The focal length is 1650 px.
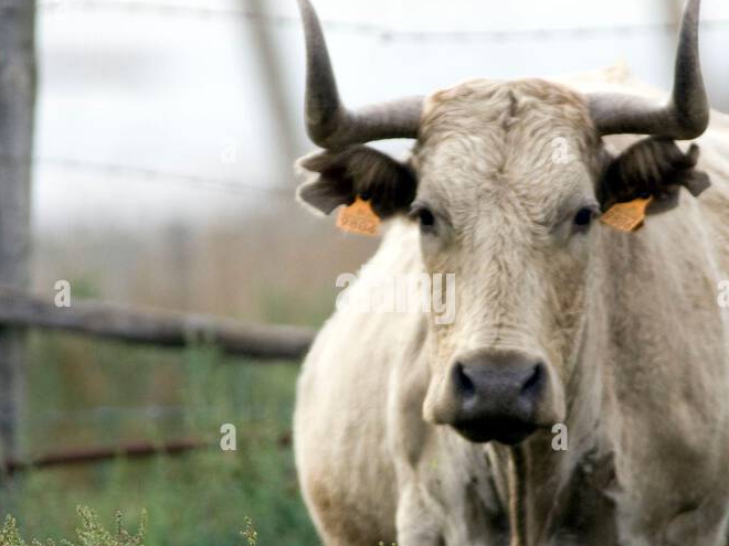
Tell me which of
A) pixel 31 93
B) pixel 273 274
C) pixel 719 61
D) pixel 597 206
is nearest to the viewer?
pixel 597 206

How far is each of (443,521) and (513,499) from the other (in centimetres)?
25

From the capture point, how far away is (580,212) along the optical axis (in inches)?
178

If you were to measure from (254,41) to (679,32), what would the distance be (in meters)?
16.4

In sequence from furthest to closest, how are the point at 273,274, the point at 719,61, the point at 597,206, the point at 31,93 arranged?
the point at 273,274
the point at 719,61
the point at 31,93
the point at 597,206

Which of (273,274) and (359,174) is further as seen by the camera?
(273,274)

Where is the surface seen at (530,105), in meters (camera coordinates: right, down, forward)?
(0.47, -0.47, 4.68)

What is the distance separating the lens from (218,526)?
6.85 m

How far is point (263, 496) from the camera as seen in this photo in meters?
6.91

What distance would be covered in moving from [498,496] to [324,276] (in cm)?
665

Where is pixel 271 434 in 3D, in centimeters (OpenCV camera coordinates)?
(-41, 70, 718)

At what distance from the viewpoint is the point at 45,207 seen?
1176 centimetres

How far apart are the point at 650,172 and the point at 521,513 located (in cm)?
105

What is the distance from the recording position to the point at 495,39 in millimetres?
7588

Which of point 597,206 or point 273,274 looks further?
point 273,274

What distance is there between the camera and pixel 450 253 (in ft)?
14.7

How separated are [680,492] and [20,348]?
3945mm

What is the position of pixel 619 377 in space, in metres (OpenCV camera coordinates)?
(0.75, 0.31, 4.83)

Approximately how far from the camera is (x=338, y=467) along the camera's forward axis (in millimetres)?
5506

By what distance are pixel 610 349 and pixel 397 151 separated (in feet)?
7.16

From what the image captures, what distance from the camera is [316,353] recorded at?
6302 millimetres

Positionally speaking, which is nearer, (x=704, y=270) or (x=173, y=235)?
(x=704, y=270)

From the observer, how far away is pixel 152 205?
39.2 feet
